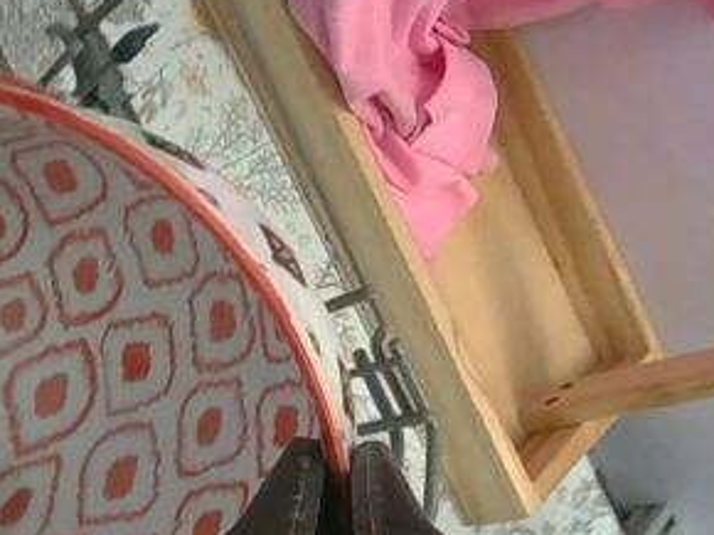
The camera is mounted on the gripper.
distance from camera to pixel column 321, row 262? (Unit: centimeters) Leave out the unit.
58.1
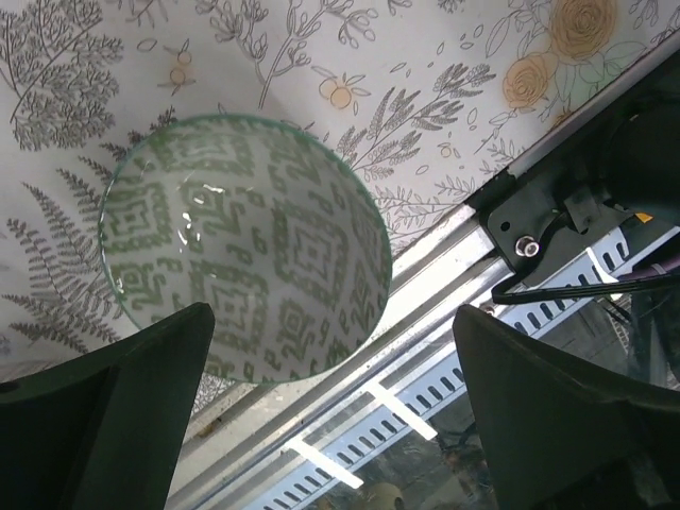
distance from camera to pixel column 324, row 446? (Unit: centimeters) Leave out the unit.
31.1
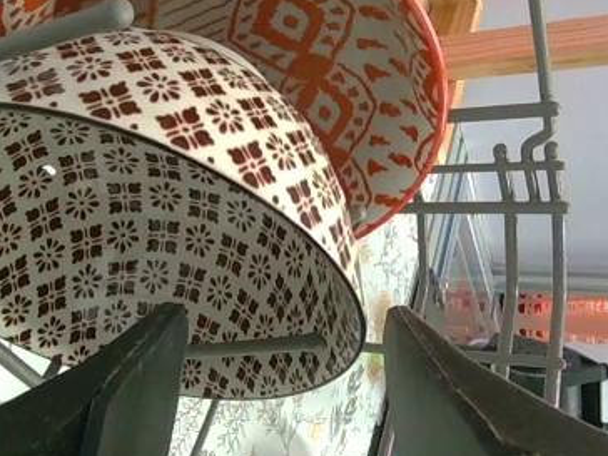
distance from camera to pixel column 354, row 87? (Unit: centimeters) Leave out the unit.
18.1
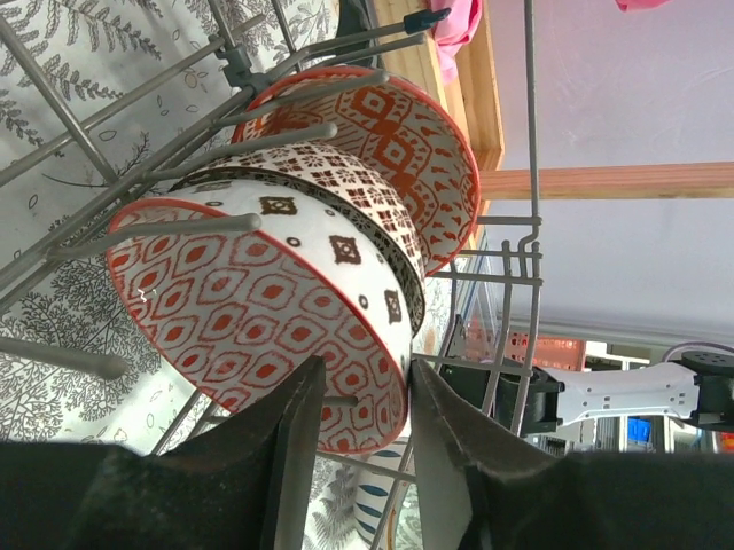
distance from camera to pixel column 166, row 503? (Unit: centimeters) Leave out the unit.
4.8
